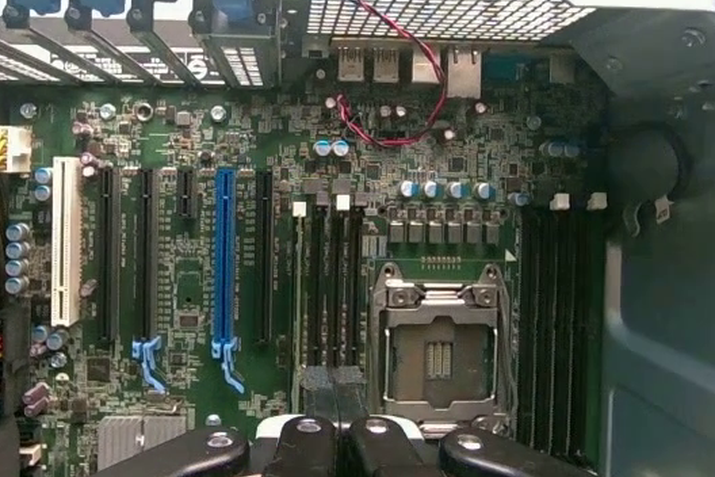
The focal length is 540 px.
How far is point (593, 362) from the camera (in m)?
0.297
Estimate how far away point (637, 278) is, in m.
0.277
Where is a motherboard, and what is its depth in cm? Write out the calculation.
Location: (220, 255)
Opposite edges: (8, 289), (524, 252)
Size in the image = √((524 - 8)² + (289 - 252)²) = 517 px
True size ≈ 27.9 cm
Distance = focal length · true size / size in the image = 540 · 27.9 / 517 = 29.1 cm
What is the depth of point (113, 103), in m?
0.288
